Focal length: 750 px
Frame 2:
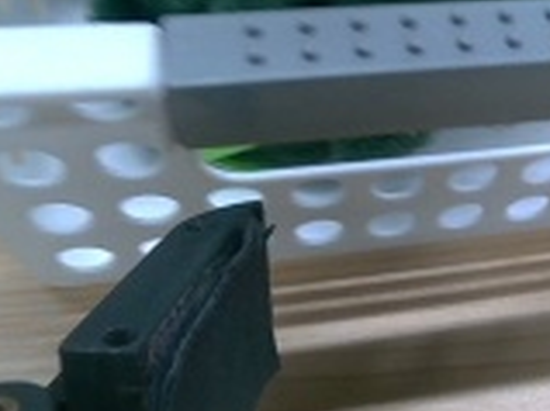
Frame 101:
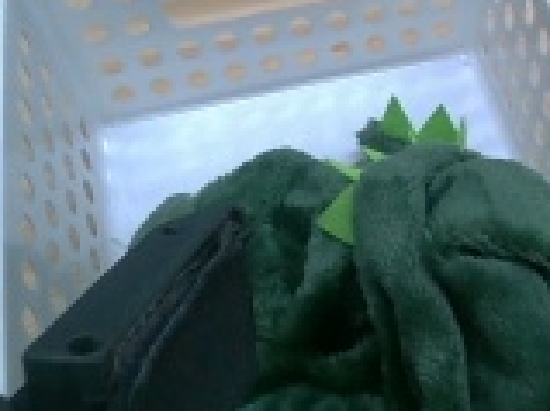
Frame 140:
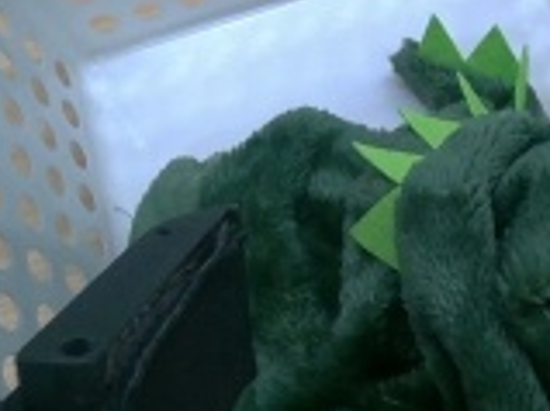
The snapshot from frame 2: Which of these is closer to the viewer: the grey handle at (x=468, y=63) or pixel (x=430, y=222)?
The grey handle at (x=468, y=63).
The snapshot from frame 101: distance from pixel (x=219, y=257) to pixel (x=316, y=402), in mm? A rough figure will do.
Around 124 millimeters.
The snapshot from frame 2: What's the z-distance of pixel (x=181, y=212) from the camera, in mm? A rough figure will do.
Around 129 millimeters.
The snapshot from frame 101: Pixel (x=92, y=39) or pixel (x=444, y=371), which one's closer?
Pixel (x=444, y=371).
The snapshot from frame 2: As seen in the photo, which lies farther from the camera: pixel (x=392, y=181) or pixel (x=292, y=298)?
Pixel (x=292, y=298).
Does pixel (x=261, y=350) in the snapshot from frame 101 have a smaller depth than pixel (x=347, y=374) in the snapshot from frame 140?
No.
